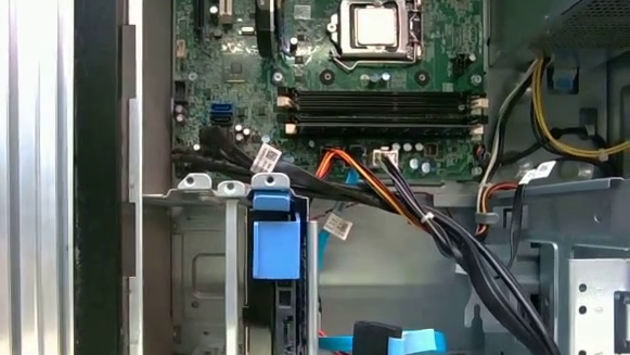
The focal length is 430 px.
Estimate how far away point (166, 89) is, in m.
0.314
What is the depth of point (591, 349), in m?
0.192
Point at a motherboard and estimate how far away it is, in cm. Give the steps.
Position in the image: (308, 53)
Edges: (175, 68), (484, 68)
Apparent span = 484 - 175 = 309 px
Physical span: about 24.4 cm
Depth = focal length * physical span / apparent span = 430 * 24.4 / 309 = 34.0 cm
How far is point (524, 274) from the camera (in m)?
0.342
